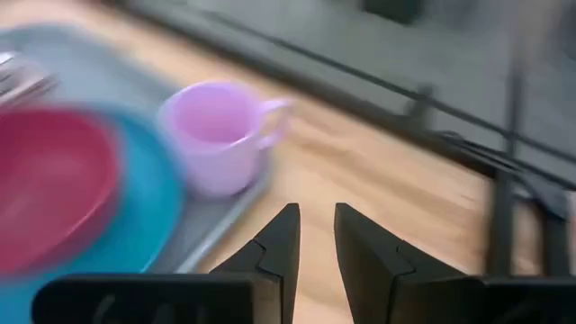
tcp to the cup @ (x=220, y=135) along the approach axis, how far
Looks like 8 in.
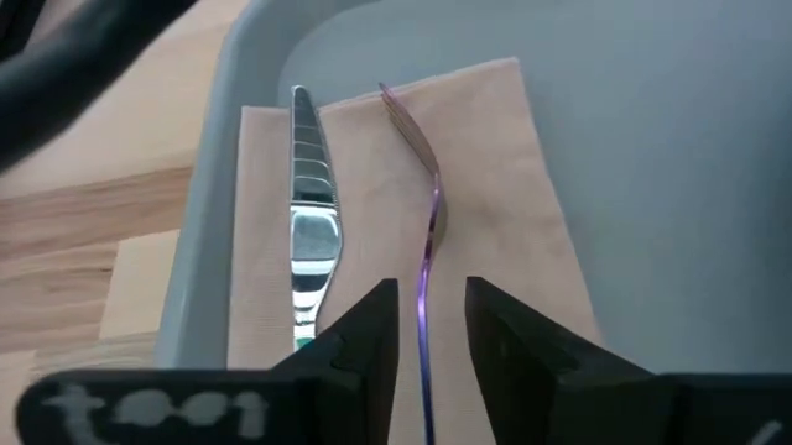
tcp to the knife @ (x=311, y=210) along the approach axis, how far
Looks like 2 in.
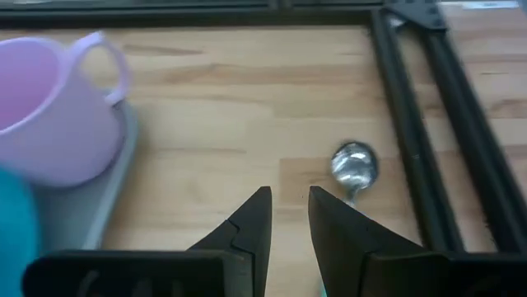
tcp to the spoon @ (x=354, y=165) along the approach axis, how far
Looks like 4 in.
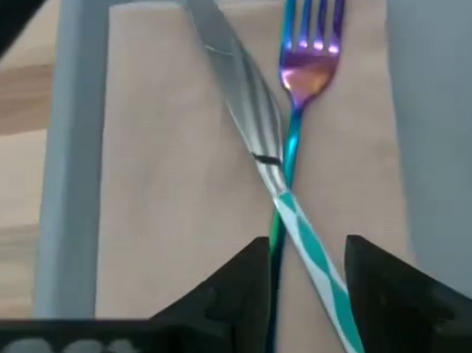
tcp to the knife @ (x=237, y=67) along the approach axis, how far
Looks like 2 in.
